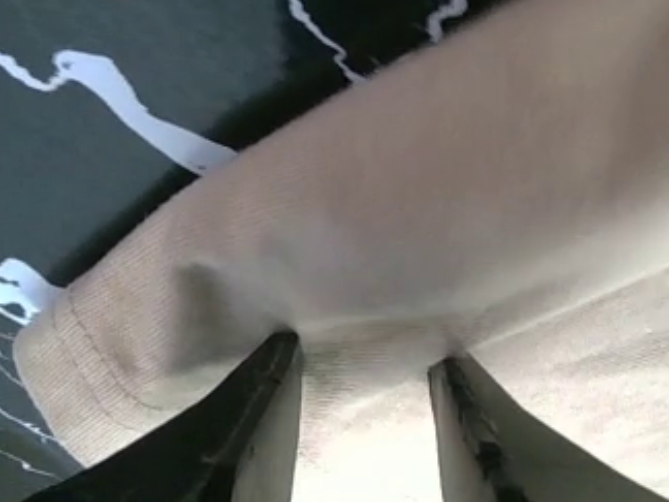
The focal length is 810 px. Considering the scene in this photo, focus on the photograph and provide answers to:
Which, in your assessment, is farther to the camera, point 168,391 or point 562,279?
point 168,391

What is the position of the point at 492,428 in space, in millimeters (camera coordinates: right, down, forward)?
(19, 22, 97)

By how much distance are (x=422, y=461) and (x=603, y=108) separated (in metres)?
0.094

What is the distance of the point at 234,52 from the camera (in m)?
0.108

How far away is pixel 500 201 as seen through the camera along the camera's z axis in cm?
10.5

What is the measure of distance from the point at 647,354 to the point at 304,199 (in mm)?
65

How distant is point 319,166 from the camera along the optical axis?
110 mm

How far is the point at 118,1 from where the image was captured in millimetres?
104

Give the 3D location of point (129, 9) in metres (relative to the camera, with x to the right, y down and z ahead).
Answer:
(-0.026, -0.031, 0.105)

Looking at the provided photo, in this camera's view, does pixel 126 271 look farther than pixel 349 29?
Yes

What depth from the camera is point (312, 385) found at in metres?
0.144

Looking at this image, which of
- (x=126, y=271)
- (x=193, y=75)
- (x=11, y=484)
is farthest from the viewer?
(x=11, y=484)

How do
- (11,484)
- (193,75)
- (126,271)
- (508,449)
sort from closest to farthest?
(508,449)
(193,75)
(126,271)
(11,484)

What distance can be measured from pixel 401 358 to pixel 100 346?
0.171ft

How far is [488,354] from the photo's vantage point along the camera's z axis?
13.6 cm

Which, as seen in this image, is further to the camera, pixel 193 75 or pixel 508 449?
pixel 193 75

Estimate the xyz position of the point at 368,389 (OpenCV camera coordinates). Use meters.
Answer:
(0.006, 0.025, 0.144)

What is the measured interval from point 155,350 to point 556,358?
6.8 cm

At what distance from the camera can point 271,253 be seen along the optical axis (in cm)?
11.8

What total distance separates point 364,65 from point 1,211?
0.233 ft

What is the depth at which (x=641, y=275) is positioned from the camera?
4.52 inches

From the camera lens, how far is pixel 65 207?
0.444ft

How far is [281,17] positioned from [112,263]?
5.5 centimetres
